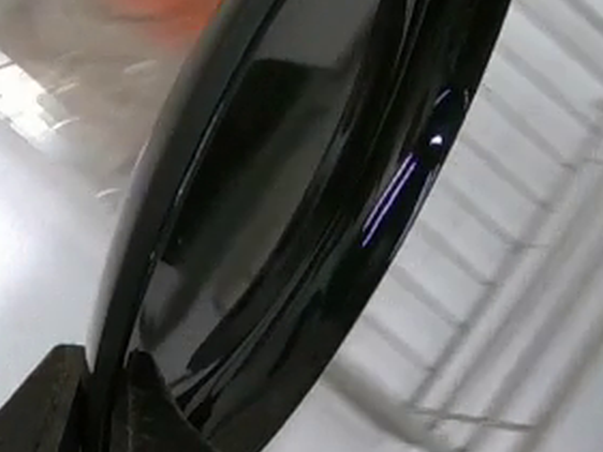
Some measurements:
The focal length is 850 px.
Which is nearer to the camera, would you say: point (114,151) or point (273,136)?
Point (273,136)
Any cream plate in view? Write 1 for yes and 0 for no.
0
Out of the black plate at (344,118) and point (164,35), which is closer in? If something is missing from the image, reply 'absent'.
The black plate at (344,118)
